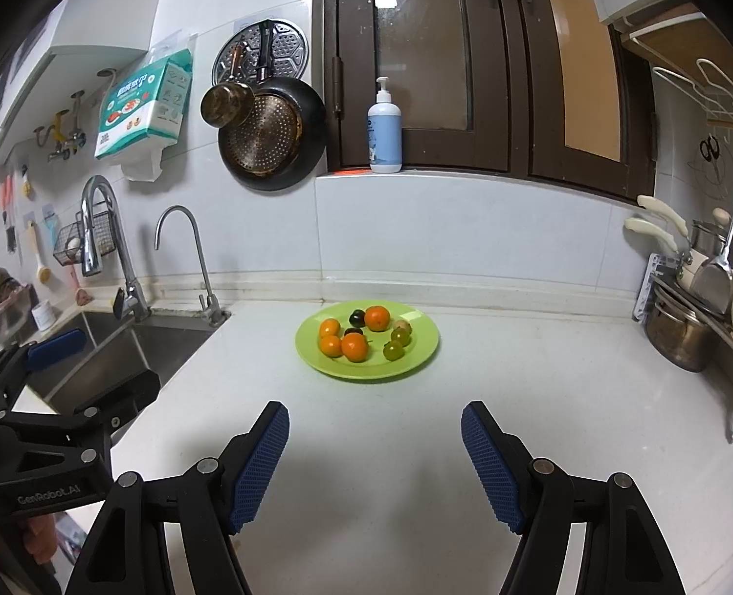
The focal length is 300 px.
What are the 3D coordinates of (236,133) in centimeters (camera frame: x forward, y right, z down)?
(45.7, -23.6, -30.5)

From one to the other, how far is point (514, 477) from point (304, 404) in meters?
0.318

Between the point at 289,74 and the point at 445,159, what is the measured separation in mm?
342

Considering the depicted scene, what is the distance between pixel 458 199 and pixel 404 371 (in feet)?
1.041

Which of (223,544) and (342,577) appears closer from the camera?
(223,544)

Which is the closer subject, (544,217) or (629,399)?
(629,399)

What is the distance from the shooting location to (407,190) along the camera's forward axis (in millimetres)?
505

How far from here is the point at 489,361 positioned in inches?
16.17

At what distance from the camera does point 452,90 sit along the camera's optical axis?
481mm

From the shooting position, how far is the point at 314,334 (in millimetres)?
472

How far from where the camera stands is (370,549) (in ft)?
0.601

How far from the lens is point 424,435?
0.981 ft

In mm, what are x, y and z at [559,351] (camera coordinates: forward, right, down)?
(416, 317, 84)

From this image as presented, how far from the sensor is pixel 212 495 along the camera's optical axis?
2.39 inches

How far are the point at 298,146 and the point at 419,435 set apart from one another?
1.546ft

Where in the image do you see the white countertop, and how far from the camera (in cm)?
[542,378], 36.4 cm

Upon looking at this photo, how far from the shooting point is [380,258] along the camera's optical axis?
56.9 centimetres

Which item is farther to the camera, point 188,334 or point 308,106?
point 188,334
